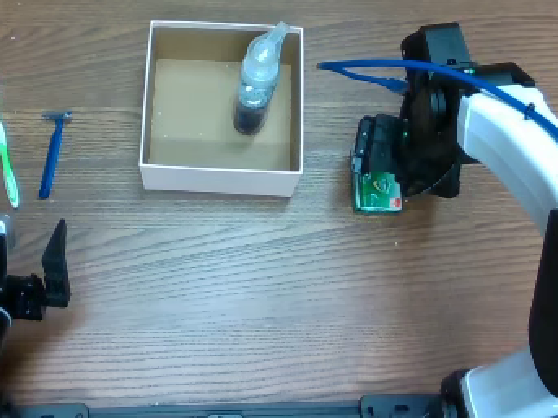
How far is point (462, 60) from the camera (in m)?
0.720
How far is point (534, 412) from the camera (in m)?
0.572
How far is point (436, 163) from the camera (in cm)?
76.7
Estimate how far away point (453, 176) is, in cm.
81.3
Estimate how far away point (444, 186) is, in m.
0.808
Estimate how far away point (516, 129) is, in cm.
56.9
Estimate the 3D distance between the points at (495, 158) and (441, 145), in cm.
13.1
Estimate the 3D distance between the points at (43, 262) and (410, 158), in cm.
39.2
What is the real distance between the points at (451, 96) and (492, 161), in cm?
7.2
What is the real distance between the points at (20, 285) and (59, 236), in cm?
7.3
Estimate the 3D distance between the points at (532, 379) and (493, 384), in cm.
8.3
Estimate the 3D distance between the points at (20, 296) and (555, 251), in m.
0.468
